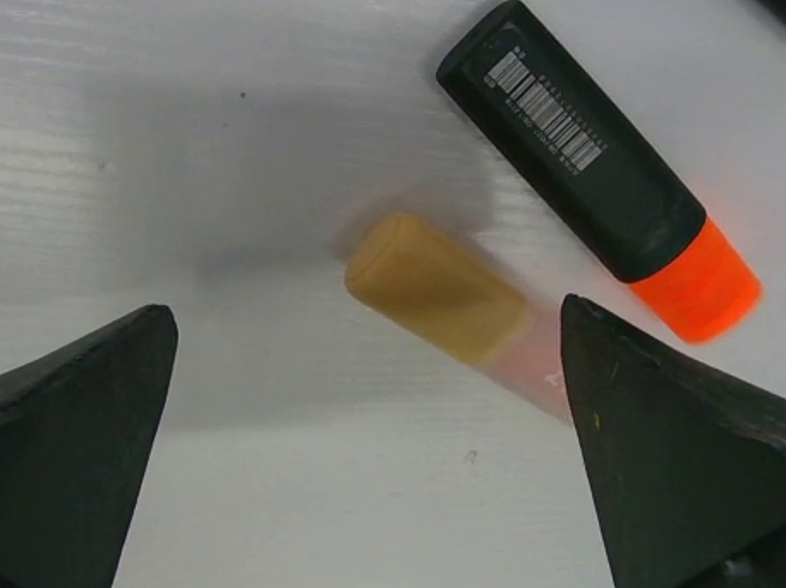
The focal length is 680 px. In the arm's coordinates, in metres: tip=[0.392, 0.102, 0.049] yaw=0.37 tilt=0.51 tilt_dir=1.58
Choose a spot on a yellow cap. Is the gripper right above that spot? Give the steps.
Yellow cap: pixel (411, 273)
Spot straight below the gripper: (361, 301)
Error right in the picture ≈ 0.011 m
Error up in the picture ≈ 0.006 m
Picture right, in the arm's axes = (cos(yaw), sin(yaw)) = (cos(0.37), sin(0.37)) = (0.932, 0.362)
Picture up, in the arm's axes = (-sin(yaw), cos(yaw)) = (-0.362, 0.932)
Move = error right * picture right + error up * picture up = 0.011 * (0.932, 0.362) + 0.006 * (-0.362, 0.932) = (0.008, 0.010) m
New position = tip + move = (0.392, 0.102) + (0.008, 0.010) = (0.400, 0.112) m
Length of the move = sqrt(0.008^2 + 0.010^2) = 0.013 m
Lined up (within 0.02 m)? 0.013 < 0.02, so yes
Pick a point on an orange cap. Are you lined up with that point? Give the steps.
Orange cap: pixel (704, 290)
Spot straight below the gripper: (361, 301)
Error right in the picture ≈ 0.087 m
Error up in the picture ≈ -0.007 m
Picture right, in the arm's axes = (cos(yaw), sin(yaw)) = (cos(0.37), sin(0.37)) = (0.932, 0.362)
Picture up, in the arm's axes = (-sin(yaw), cos(yaw)) = (-0.362, 0.932)
Move = error right * picture right + error up * picture up = 0.087 * (0.932, 0.362) + (-0.007) * (-0.362, 0.932) = (0.084, 0.025) m
New position = tip + move = (0.392, 0.102) + (0.084, 0.025) = (0.476, 0.127) m
Length of the move = sqrt(0.084^2 + 0.025^2) = 0.088 m
Lined up (within 0.02 m)? 0.088 >= 0.02, so no
